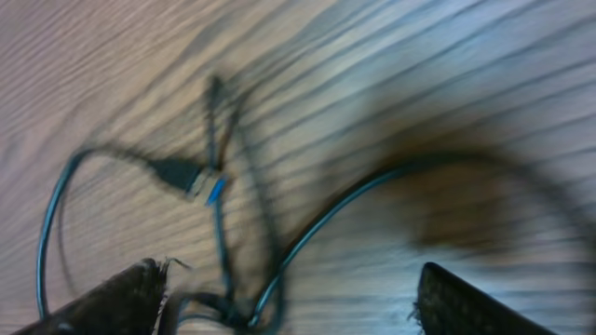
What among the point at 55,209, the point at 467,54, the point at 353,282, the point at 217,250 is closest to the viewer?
the point at 467,54

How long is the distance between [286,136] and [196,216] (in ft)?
0.21

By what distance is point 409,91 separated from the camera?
0.346 ft

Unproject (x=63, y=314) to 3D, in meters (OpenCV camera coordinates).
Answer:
(-0.047, 0.030, 0.061)

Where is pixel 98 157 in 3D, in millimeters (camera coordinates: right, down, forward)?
(-115, -5, 175)

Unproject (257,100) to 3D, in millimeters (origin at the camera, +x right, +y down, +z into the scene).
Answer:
(-16, -28, 129)

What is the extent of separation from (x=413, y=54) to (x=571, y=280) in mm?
89

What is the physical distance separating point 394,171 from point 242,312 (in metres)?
0.10

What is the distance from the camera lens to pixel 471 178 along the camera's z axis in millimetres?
102

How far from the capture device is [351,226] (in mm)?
121

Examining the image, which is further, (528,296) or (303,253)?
(303,253)

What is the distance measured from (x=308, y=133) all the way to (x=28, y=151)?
0.20 metres

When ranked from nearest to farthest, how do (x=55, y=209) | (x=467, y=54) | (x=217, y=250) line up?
1. (x=467, y=54)
2. (x=217, y=250)
3. (x=55, y=209)

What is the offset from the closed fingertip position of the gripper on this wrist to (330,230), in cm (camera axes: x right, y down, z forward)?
(1.4, -0.8, 3.1)

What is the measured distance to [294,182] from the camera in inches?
5.05

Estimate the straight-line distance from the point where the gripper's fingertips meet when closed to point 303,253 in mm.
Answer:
38

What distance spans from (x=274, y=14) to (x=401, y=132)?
2.69 inches

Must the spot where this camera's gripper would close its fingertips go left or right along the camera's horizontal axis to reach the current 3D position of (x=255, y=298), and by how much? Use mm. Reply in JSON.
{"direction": "left", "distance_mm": 19}

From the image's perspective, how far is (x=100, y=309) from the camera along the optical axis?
0.218 ft

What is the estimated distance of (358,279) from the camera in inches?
4.87

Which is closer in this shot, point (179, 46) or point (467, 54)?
point (467, 54)

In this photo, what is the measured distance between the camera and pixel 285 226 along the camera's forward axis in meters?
0.13

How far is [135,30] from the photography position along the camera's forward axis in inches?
5.88

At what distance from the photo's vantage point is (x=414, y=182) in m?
0.11

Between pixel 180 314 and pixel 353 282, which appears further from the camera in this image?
pixel 180 314

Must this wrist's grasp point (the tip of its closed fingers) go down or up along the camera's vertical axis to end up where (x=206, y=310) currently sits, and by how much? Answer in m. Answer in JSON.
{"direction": "down", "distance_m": 0.042}

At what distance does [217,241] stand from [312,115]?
0.259 ft
